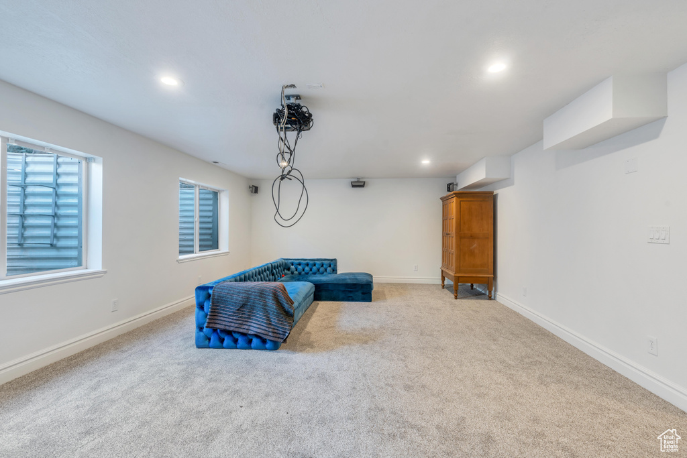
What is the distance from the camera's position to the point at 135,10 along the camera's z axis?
4.50ft

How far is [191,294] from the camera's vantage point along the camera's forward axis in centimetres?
422

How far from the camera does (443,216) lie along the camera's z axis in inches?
211

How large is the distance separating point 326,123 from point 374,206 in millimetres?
3314

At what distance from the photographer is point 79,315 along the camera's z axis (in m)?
2.59

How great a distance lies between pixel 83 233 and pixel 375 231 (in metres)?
4.64

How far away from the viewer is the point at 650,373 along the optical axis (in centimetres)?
201

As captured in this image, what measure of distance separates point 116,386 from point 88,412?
0.30 metres

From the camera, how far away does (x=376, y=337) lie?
2.93 m

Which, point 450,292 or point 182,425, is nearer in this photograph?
point 182,425

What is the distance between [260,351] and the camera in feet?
8.58

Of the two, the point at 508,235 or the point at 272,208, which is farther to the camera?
the point at 272,208

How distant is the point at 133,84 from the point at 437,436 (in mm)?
3178

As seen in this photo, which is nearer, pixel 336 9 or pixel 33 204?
pixel 336 9

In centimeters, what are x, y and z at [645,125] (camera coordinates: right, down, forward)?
(232, -80, 208)

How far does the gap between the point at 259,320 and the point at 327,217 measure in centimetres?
366

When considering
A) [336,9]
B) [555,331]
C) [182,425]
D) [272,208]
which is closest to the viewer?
[336,9]

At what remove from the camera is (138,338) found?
289cm

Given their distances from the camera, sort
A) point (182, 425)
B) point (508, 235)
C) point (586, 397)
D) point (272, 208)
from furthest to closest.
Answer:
point (272, 208)
point (508, 235)
point (586, 397)
point (182, 425)

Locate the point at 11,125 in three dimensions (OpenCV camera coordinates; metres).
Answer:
(-2.61, -0.82, 2.12)

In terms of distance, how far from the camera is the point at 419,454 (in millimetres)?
1401

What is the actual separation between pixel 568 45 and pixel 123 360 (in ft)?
13.4

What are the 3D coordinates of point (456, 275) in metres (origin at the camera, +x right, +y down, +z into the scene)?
(1.91, 0.79, 4.57)
